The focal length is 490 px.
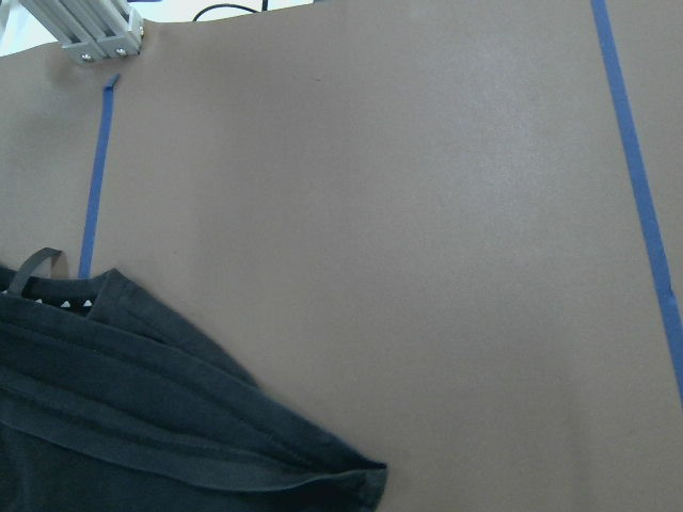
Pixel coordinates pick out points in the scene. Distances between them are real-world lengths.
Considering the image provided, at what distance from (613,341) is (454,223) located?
0.120 meters

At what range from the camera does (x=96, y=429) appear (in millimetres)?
332

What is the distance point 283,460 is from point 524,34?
0.347 meters

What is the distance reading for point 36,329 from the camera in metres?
0.363

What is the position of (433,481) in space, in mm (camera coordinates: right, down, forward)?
(53, 133, 288)

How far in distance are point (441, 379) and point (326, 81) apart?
0.798ft

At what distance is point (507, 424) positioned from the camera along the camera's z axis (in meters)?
0.291

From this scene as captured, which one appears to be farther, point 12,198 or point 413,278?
point 12,198

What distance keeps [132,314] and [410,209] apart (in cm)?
21.1

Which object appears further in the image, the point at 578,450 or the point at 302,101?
the point at 302,101

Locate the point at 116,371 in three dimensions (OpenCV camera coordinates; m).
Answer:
(-0.157, 0.082, 0.342)

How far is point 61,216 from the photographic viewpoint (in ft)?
1.306

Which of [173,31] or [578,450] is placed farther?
[173,31]

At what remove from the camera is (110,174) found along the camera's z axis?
0.401m

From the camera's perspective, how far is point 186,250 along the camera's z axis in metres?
0.366

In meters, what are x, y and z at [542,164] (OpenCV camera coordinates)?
(0.137, -0.062, 0.338)

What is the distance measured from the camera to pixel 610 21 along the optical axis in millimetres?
363

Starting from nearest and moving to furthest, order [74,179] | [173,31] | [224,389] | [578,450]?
[578,450] < [224,389] < [74,179] < [173,31]

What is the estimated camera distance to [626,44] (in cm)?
35.5

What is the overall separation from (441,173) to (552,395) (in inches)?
6.36

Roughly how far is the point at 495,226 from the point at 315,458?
0.615 feet

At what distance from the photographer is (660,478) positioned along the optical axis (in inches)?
10.59

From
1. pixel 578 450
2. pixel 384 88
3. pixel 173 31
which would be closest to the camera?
pixel 578 450
